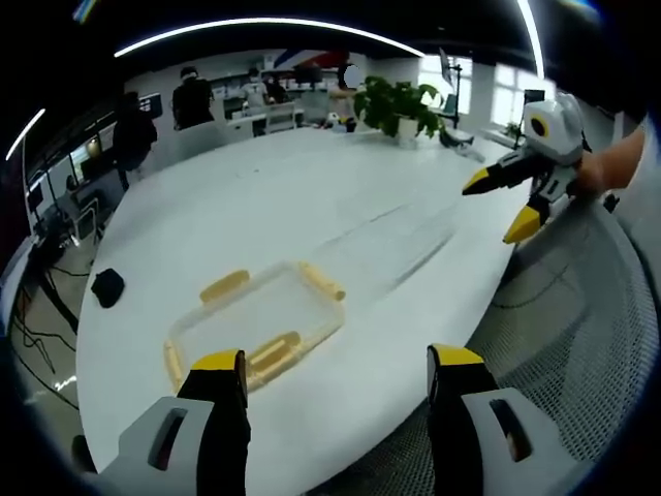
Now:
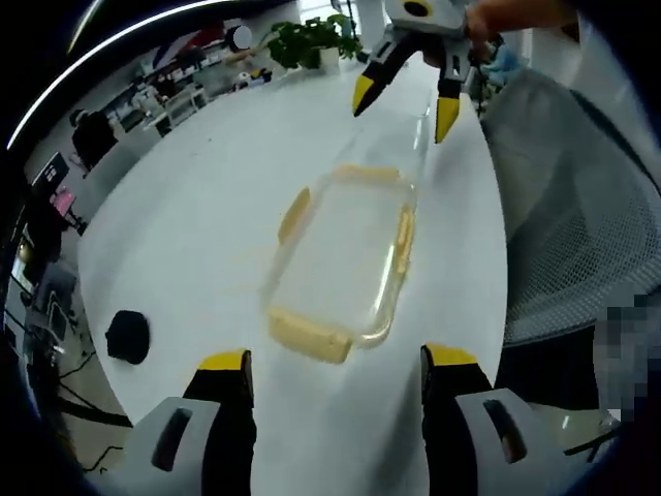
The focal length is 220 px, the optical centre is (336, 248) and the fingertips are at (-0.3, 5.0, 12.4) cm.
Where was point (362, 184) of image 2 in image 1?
[303, 288]
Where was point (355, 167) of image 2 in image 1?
[309, 269]
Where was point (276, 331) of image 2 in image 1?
[165, 352]
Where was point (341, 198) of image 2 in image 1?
[276, 292]
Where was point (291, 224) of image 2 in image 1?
[219, 292]
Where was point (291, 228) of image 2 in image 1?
[219, 295]
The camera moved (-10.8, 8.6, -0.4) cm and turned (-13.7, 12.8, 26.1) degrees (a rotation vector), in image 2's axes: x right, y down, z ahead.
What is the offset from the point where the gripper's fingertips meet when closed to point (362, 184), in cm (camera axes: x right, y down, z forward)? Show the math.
Same point in image 1: (303, 288)
Lens distortion: small
With the camera's turn undone = (303, 288) rotated by (13.7, -12.8, -26.1) degrees = (263, 259)
Shift in x = 263 - 362 = -99 px
Pixels from centre = 263 - 336 = -73 px
Depth = (focal length * move right - pixels from centre * move ahead) / shift = (220 * (-10.8) - (-73) * (-0.4)) / (-99) = (-2376 - 29.2) / (-99) = -2405.2 / (-99) = 24.3 cm
Right of the camera ~ 2.9 cm
Down from the camera ~ -7.3 cm
From the fingertips = (right, down, depth) - fingertips = (2.9, -7.3, 24.3) - (-0.3, 5.0, 12.4) = (3.2, -12.3, 11.9) cm
Is that point where the fingertips would close? no
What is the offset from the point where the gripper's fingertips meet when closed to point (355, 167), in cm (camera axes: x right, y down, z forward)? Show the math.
Same point in image 1: (309, 269)
Lens distortion: small
With the camera's turn undone = (309, 269) rotated by (13.7, -12.8, -26.1) degrees = (259, 239)
Shift in x = 259 - 355 = -96 px
Pixels from centre = 259 - 336 = -77 px
Depth = (focal length * move right - pixels from centre * move ahead) / shift = (220 * (-10.8) - (-77) * (-0.4)) / (-96) = (-2376 - 30.8) / (-96) = -2406.8 / (-96) = 25.1 cm
Right of the camera ~ 2.3 cm
Down from the camera ~ -9.7 cm
From the fingertips = (right, down, depth) - fingertips = (2.3, -9.7, 25.1) - (-0.3, 5.0, 12.4) = (2.6, -14.7, 12.7) cm
Is that point where the fingertips would close? no
